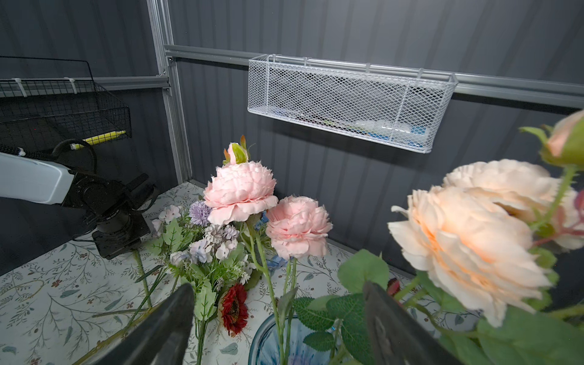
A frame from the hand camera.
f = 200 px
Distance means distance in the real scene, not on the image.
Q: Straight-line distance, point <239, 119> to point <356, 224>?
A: roughly 19.1in
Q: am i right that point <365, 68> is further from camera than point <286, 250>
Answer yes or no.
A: yes
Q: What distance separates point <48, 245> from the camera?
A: roughly 22.8in
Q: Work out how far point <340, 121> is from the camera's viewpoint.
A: roughly 16.7in
